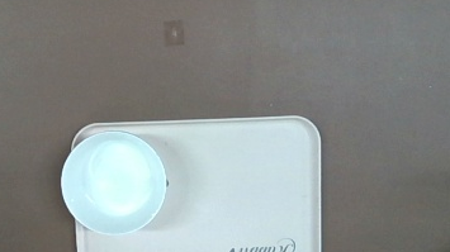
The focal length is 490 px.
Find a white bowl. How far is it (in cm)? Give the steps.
Pixel: (114, 176)
Endpoints: (61, 182), (166, 182)
Size in the image = 166 - 61 = 105 px
True size ≈ 12.0 cm
Distance from the camera = focal length * true size / size in the image = 490 * 12.0 / 105 = 56.0 cm
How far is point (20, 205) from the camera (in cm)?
61.5
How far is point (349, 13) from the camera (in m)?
0.596
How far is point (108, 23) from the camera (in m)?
0.594
